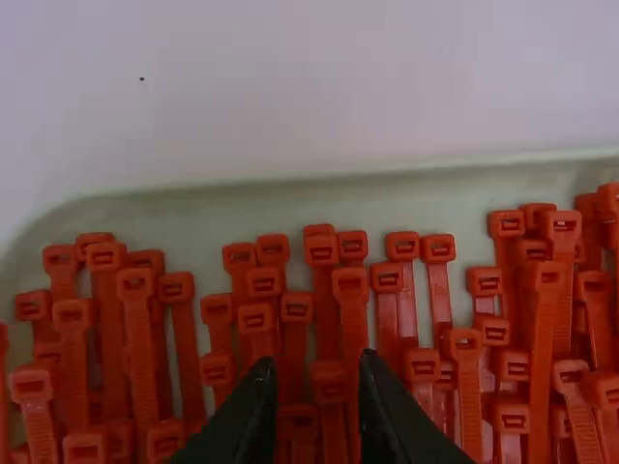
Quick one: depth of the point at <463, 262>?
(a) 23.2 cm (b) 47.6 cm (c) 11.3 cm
c
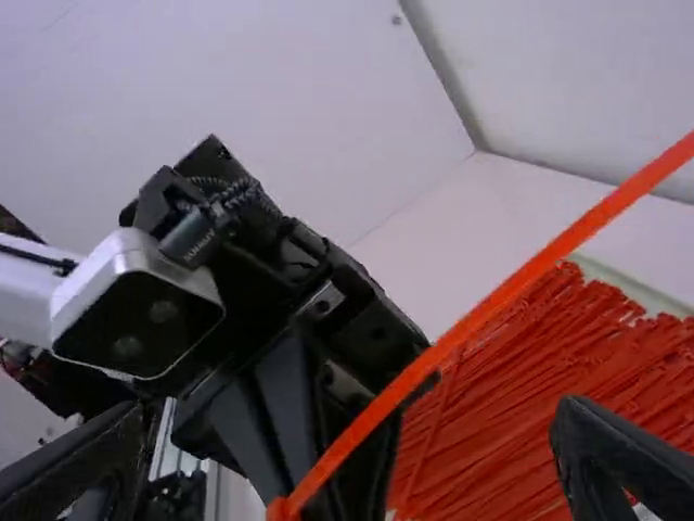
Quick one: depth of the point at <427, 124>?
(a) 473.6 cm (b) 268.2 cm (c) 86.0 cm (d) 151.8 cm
c
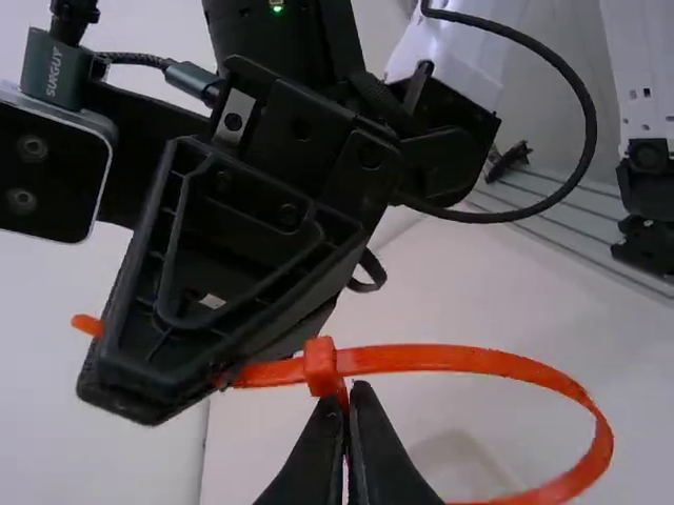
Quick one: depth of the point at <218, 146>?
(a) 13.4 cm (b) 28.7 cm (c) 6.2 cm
a
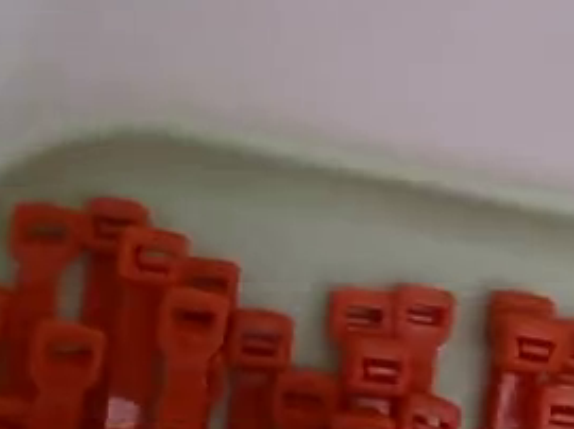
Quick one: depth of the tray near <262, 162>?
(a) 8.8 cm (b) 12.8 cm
b
